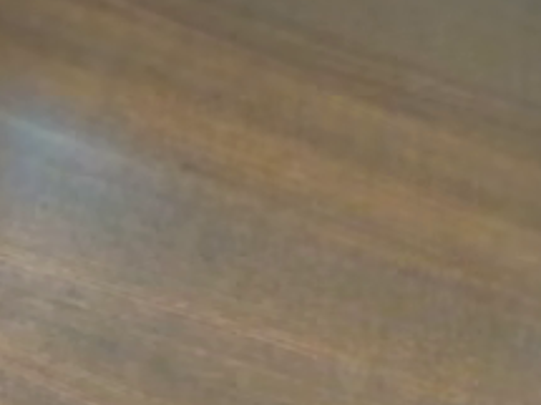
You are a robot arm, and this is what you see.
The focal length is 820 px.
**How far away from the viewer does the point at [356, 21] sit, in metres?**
0.535 metres

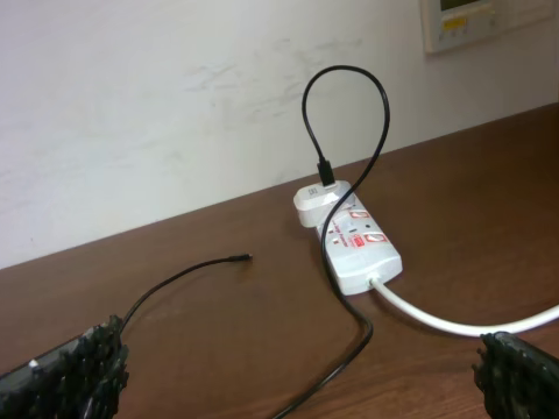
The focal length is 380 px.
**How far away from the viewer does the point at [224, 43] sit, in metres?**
0.534 metres

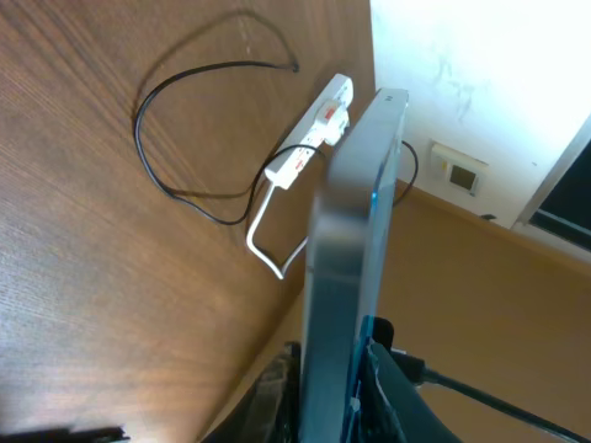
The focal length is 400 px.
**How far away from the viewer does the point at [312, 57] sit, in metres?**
0.563 metres

